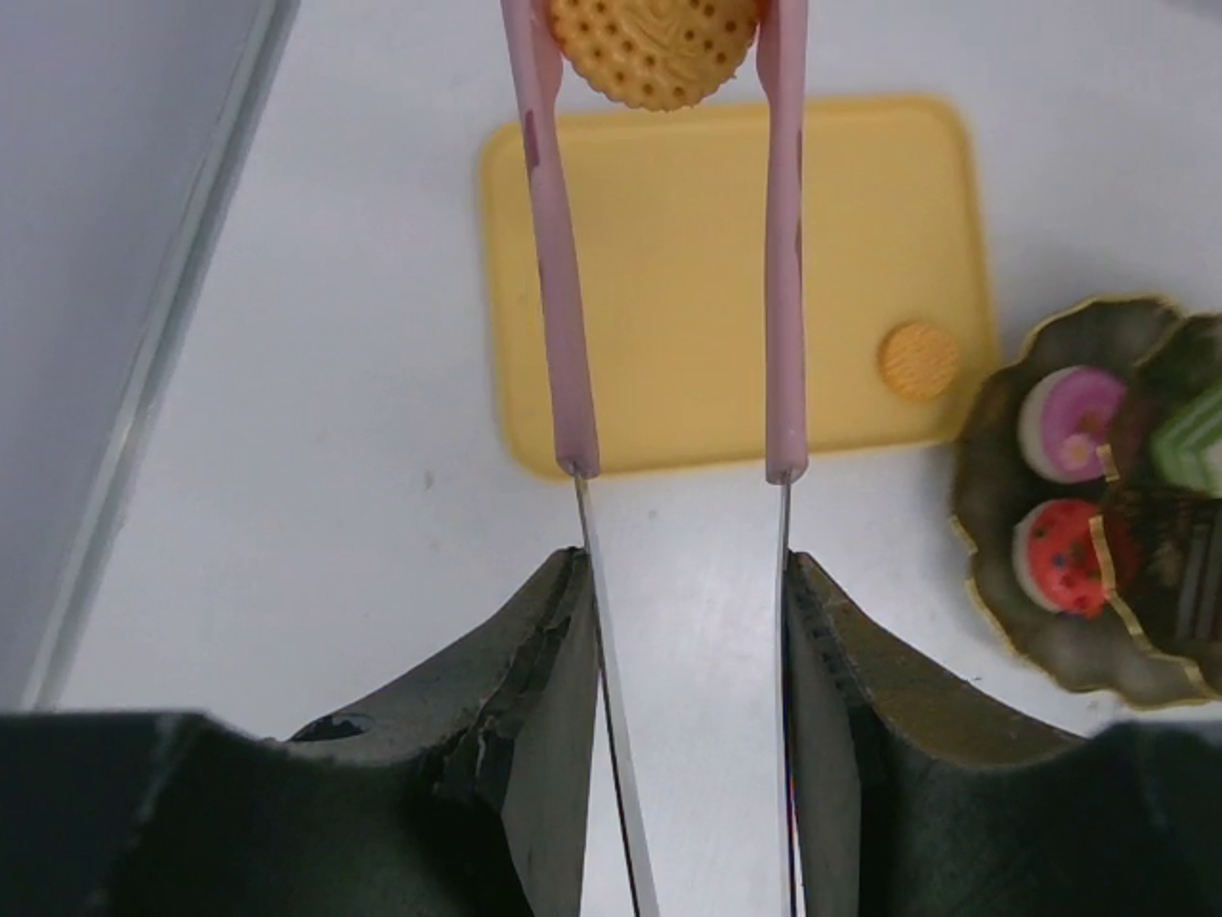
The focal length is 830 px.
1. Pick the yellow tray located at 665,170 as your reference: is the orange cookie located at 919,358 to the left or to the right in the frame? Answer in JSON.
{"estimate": "right"}
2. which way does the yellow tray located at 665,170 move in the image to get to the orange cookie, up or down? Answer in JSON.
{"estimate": "down"}
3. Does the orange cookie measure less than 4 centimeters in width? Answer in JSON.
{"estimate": false}
